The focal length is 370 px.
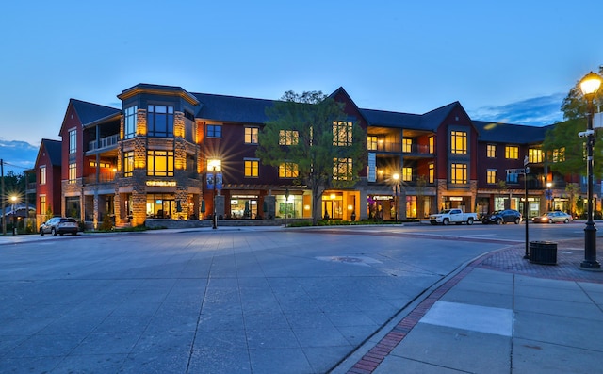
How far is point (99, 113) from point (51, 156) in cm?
944

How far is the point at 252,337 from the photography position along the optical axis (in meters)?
5.40

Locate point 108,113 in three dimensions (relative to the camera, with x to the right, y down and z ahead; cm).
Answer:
(-2476, -944, 4775)

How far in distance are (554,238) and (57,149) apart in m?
56.8

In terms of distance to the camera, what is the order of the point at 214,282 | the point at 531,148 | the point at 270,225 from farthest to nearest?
the point at 531,148, the point at 270,225, the point at 214,282

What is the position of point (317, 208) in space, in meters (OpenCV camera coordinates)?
(1.86, 2.45, 42.00)

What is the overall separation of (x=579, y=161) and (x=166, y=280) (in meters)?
24.6

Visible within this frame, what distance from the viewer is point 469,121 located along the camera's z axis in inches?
1909

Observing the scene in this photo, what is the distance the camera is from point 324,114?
110 feet

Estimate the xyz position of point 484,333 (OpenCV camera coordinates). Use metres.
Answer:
(2.75, 2.19, 5.58)

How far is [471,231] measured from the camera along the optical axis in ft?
91.5

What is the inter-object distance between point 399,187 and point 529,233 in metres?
19.0

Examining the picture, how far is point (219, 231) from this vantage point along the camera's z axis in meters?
29.1

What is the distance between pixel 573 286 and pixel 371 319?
18.6 ft

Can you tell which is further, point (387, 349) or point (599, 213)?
point (599, 213)

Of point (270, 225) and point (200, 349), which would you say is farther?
point (270, 225)

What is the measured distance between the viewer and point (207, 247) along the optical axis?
16984mm

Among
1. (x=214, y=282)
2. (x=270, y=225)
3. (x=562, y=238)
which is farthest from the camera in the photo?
(x=270, y=225)

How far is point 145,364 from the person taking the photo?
4.50 metres

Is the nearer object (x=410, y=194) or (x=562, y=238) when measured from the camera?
(x=562, y=238)

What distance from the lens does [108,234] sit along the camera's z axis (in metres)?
28.5

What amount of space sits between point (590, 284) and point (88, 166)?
47.2 m

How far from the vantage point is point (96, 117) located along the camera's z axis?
4609 centimetres
